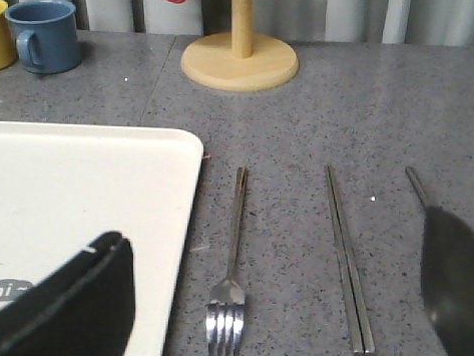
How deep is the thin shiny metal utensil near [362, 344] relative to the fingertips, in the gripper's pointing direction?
14.8 cm
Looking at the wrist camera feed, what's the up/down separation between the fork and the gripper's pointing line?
16.0 cm down
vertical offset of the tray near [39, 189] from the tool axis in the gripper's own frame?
12.4 cm down
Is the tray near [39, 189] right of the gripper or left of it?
left
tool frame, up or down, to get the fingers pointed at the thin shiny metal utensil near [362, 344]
down
